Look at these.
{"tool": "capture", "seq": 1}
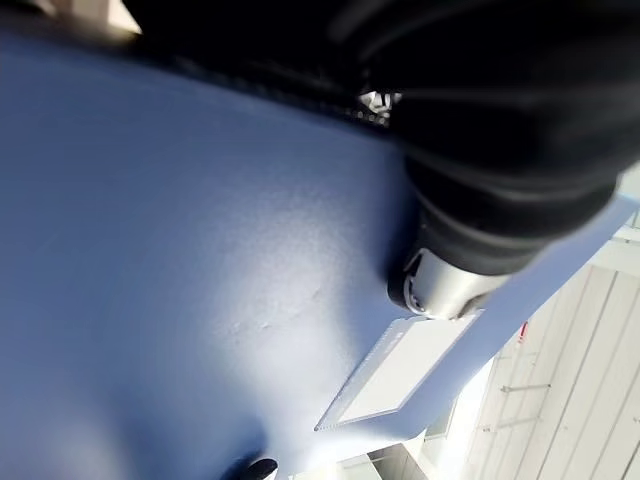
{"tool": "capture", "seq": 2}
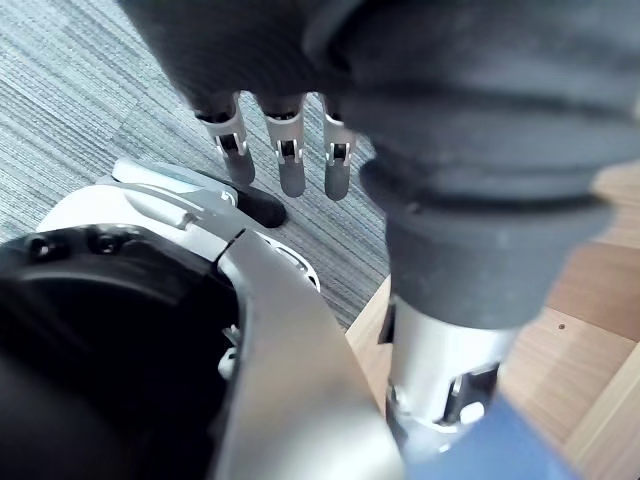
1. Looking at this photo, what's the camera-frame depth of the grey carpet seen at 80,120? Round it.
Around 49cm
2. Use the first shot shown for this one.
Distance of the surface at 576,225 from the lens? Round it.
Around 6cm
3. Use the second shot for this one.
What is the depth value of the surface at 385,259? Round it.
Around 69cm
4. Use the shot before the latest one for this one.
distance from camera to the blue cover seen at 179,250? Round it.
Around 7cm
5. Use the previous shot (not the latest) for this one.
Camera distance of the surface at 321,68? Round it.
Around 6cm
